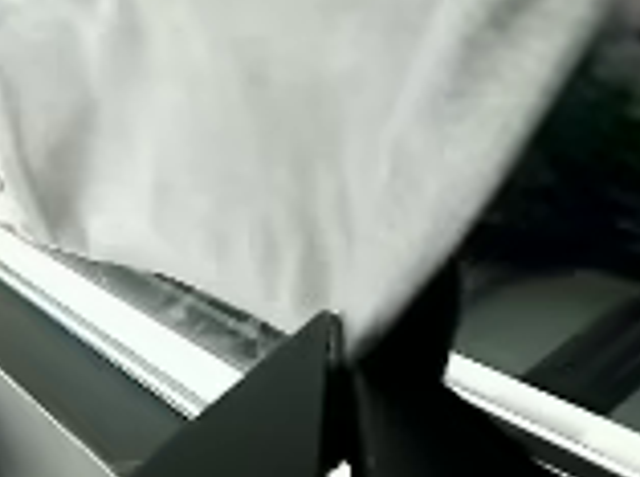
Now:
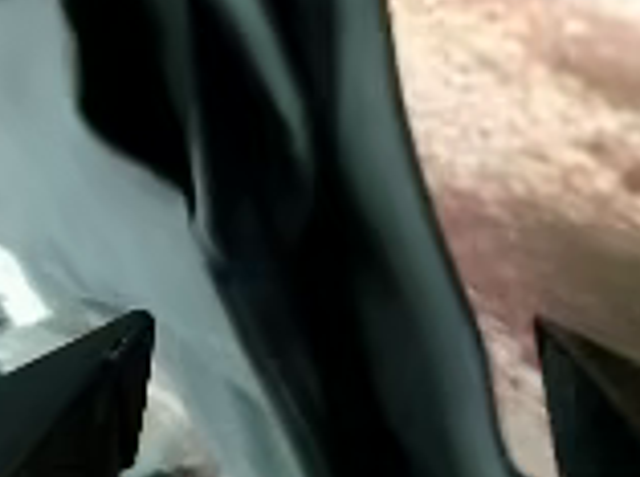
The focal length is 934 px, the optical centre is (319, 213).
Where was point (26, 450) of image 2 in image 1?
on the gripper
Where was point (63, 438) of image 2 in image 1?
on the gripper
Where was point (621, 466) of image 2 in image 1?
on the gripper
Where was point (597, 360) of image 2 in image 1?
on the gripper
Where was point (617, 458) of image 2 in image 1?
on the gripper
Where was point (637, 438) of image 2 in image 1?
on the gripper
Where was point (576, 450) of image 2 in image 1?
on the gripper
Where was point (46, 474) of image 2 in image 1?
on the gripper
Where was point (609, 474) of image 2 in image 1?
on the gripper
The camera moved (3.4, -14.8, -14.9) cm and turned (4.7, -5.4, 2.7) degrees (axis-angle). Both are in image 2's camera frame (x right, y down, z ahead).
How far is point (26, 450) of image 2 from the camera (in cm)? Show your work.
Same point in image 1: it moves with the camera, so can't triangulate
Depth by eye ~ 11.6 cm
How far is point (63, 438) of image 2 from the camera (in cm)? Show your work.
Same point in image 1: it moves with the camera, so can't triangulate
Depth by eye ~ 12.8 cm
